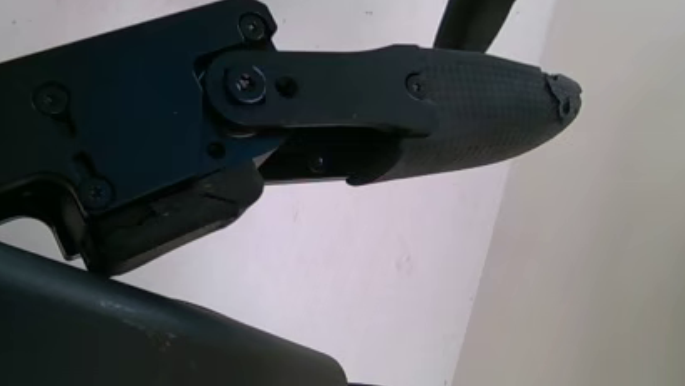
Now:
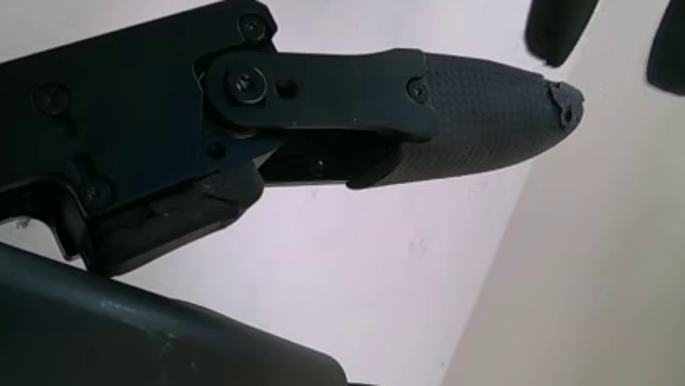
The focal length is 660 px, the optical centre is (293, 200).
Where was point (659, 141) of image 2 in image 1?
[629, 138]
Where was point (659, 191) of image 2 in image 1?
[635, 187]
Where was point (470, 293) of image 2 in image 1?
[462, 307]
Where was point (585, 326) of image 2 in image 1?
[581, 328]
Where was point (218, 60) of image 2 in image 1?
on the gripper
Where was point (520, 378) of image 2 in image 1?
out of view
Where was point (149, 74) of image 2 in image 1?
on the gripper
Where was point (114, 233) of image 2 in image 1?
on the gripper
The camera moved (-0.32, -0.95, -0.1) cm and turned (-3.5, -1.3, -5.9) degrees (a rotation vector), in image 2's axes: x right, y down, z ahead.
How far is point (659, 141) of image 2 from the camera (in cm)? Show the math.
Match in image 1: (629, 138)
Lens distortion: small
Without the rotation = (629, 138) rotated by (3.5, 1.3, 5.9) degrees = (657, 133)
Disparity in y = 133 - 141 = -8 px, too small to triangulate
Estimated depth ~ 79.6 cm
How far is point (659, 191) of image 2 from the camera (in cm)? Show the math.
Match in image 1: (635, 187)
Lens distortion: small
Without the rotation = (635, 187) rotated by (3.5, 1.3, 5.9) degrees = (656, 183)
Disparity in y = 183 - 191 = -8 px, too small to triangulate
Estimated depth ~ 76.8 cm
